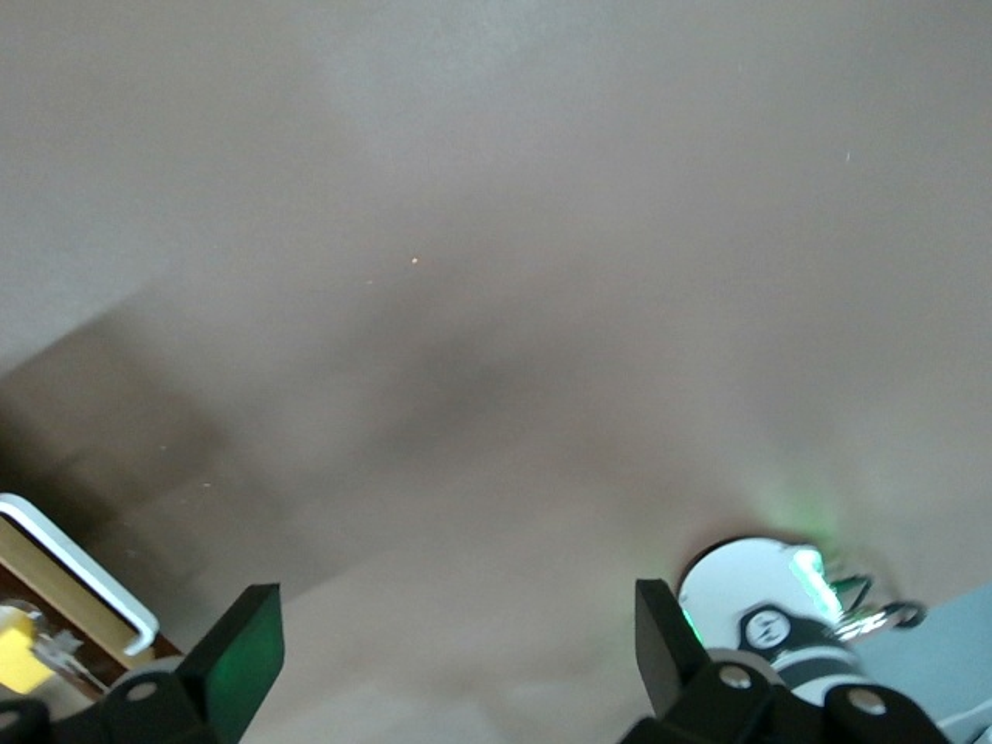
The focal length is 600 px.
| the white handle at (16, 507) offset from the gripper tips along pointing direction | 26.7 centimeters |
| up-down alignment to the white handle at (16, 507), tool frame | down: 6.8 centimeters |
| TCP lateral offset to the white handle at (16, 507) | left: 33.9 centimeters |
